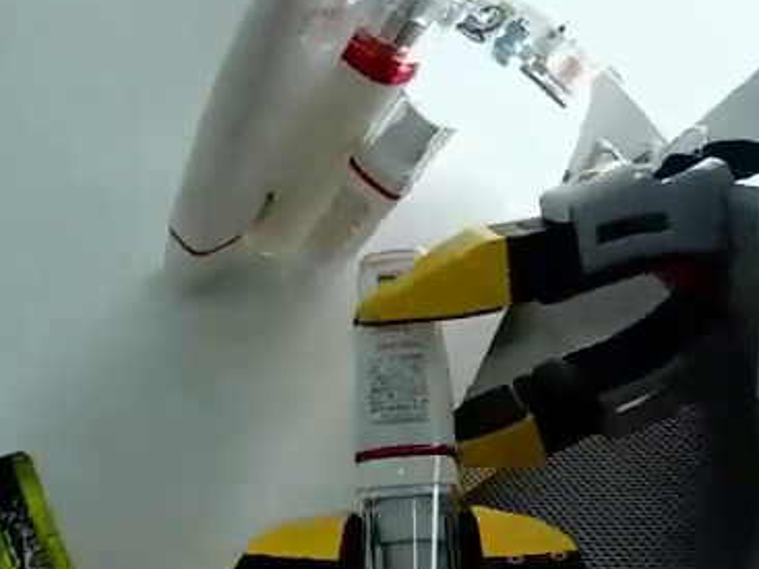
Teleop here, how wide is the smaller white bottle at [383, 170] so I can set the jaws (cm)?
2.6 centimeters
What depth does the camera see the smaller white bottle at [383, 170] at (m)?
0.175 meters
